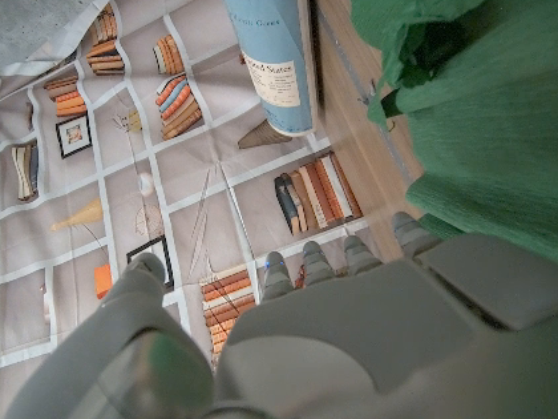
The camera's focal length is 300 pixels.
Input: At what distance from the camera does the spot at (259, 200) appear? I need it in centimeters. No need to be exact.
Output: 62 centimeters
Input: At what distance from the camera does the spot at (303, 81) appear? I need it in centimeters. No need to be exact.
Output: 44 centimeters
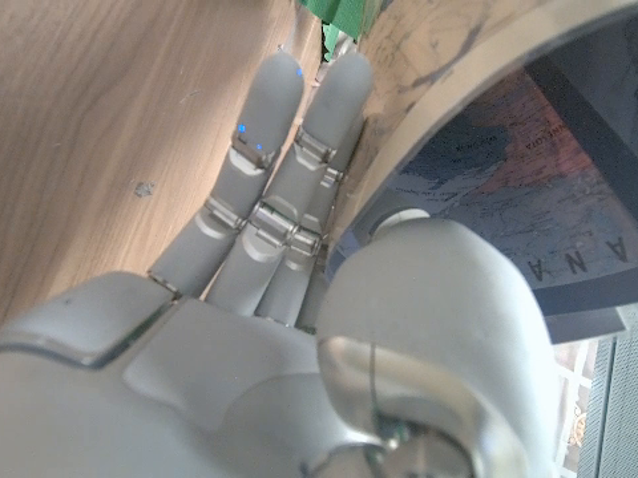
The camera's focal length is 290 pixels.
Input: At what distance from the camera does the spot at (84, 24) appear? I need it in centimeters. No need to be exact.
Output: 18 centimeters
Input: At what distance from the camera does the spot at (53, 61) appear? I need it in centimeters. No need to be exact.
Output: 17 centimeters
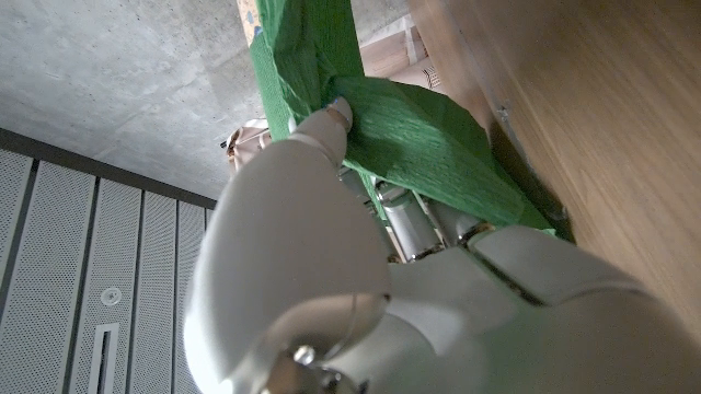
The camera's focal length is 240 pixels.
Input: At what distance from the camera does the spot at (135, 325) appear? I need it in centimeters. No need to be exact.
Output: 113 centimeters
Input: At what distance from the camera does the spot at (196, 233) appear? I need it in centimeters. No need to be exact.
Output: 158 centimeters
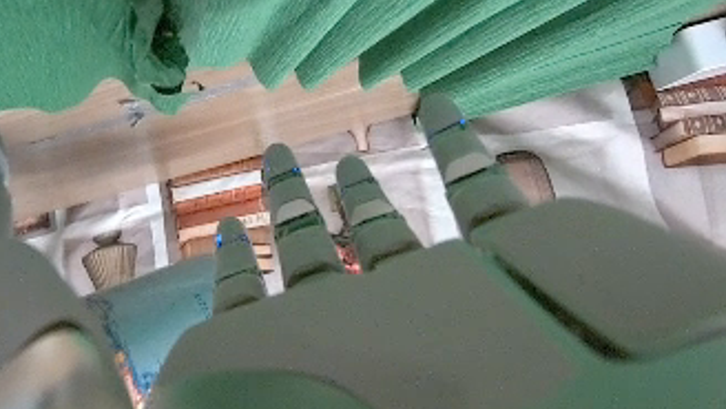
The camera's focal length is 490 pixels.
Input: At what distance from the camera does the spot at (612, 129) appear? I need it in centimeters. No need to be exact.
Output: 65 centimeters
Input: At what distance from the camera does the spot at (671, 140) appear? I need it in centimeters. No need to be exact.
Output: 65 centimeters
